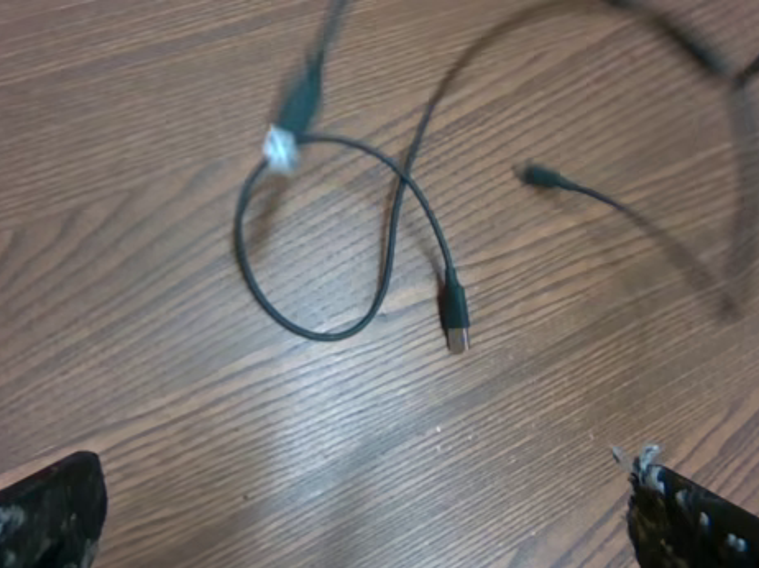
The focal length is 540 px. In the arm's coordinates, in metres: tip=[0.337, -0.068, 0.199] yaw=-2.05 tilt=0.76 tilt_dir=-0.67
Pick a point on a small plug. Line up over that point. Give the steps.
Small plug: at (454, 301)
Spot straight below the gripper: (305, 462)
Error right in the picture ≈ 0.084 m
Error up in the picture ≈ 0.096 m
Picture right, in the arm's axes = (cos(yaw), sin(yaw)) = (cos(-2.05), sin(-2.05)) = (-0.461, -0.887)
Picture up, in the arm's axes = (-sin(yaw), cos(yaw)) = (0.887, -0.461)
Move = error right · picture right + error up · picture up = 0.084 · (-0.461, -0.887) + 0.096 · (0.887, -0.461) = (0.046, -0.119) m
New position = tip + move = (0.337, -0.068) + (0.046, -0.119) = (0.383, -0.187) m
Distance to move = √(0.046² + (-0.119)²) = 0.128 m
Lined up before the move (within 0.02 m)? 0.128 ≥ 0.02, so no
